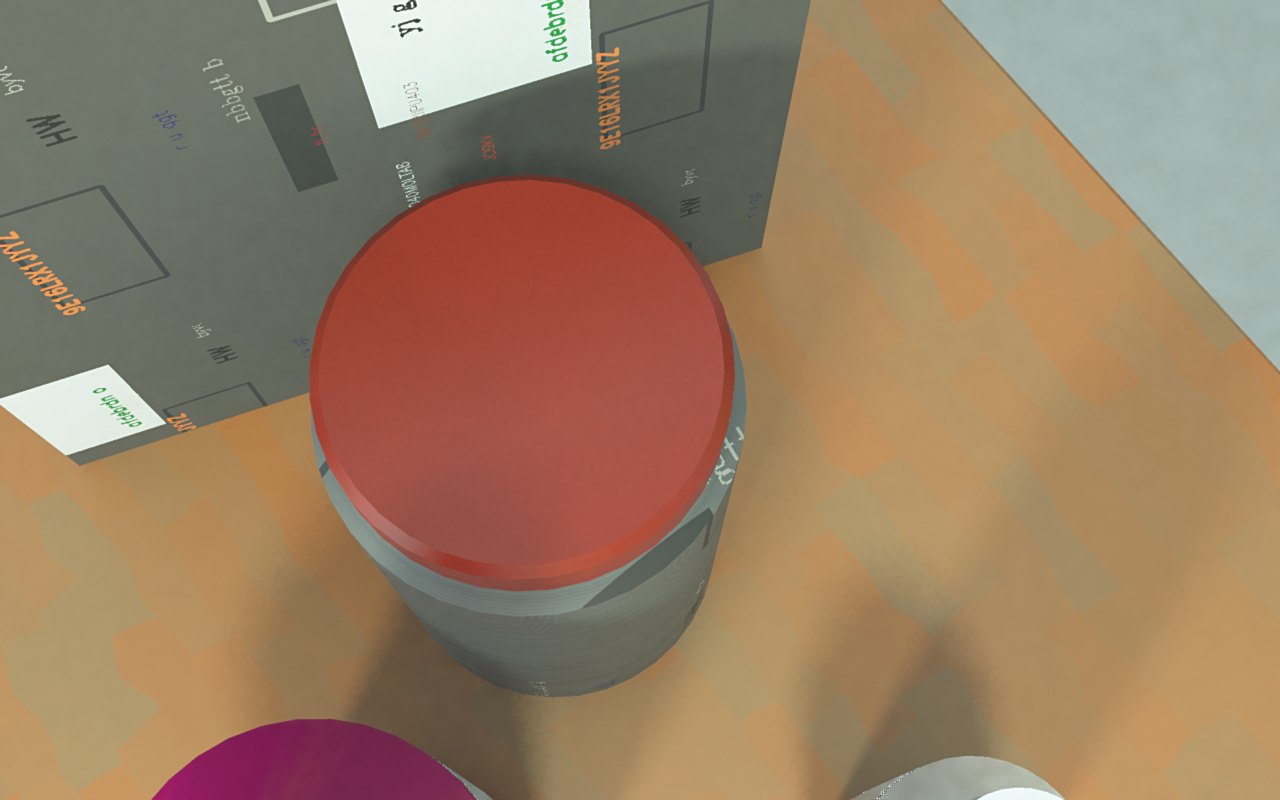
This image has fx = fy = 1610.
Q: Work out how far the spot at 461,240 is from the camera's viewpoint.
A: 286 mm
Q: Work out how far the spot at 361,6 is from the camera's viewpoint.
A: 272 mm
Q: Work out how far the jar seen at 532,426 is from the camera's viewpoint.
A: 276 mm
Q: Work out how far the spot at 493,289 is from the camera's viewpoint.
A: 284 mm
